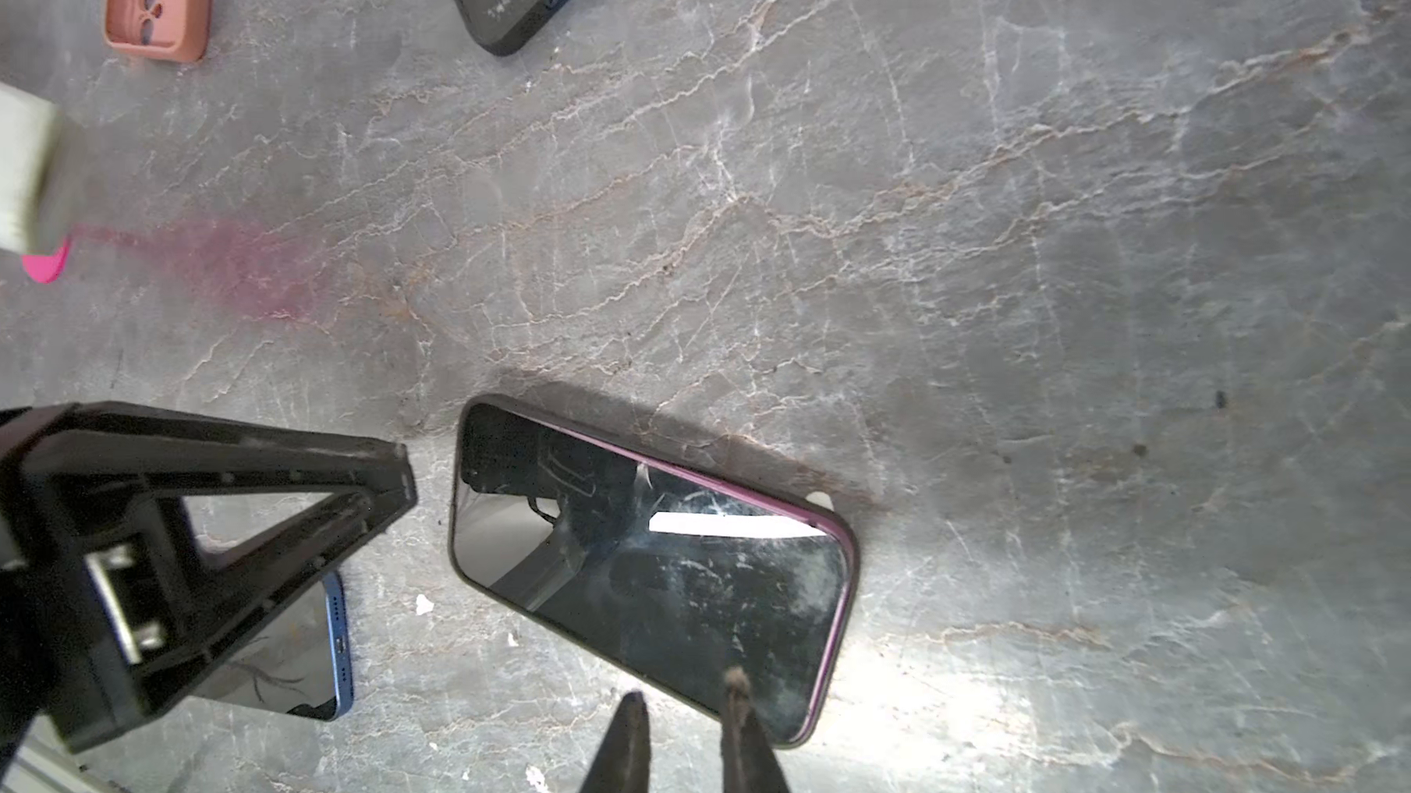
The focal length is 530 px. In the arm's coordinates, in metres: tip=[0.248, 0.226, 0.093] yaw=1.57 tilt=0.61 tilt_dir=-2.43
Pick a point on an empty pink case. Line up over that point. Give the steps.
Empty pink case: at (157, 17)
Going straight down, the gripper lands at: (778, 590)
Offset right in the picture ≈ -0.346 m
Offset up in the picture ≈ 0.257 m
Picture right, in the arm's axes = (cos(yaw), sin(yaw)) = (cos(1.57), sin(1.57)) = (0.001, 1.000)
Picture up, in the arm's axes = (-sin(yaw), cos(yaw)) = (-1.000, 0.001)
Move = offset right * picture right + offset up * picture up = -0.346 * (0.001, 1.000) + 0.257 * (-1.000, 0.001) = (-0.257, -0.346) m
New position = tip + move = (0.248, 0.226) + (-0.257, -0.346) = (-0.009, -0.120) m
Distance to move = sqrt((-0.257)^2 + (-0.346)^2) = 0.431 m
Lined up already (within 0.02 m)? 0.431 >= 0.02, so no
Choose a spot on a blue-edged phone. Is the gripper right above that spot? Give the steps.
Blue-edged phone: at (336, 645)
Going straight down, the gripper lands at: (778, 590)
Offset right in the picture ≈ -0.211 m
Offset up in the picture ≈ -0.051 m
Picture right, in the arm's axes = (cos(yaw), sin(yaw)) = (cos(1.57), sin(1.57)) = (0.001, 1.000)
Picture up, in the arm's axes = (-sin(yaw), cos(yaw)) = (-1.000, 0.001)
Move = offset right * picture right + offset up * picture up = -0.211 * (0.001, 1.000) + (-0.051) * (-1.000, 0.001) = (0.051, -0.211) m
New position = tip + move = (0.248, 0.226) + (0.051, -0.211) = (0.299, 0.015) m
Distance to move = sqrt(0.051^2 + (-0.211)^2) = 0.217 m
Lined up (within 0.02 m)? 0.217 >= 0.02, so no
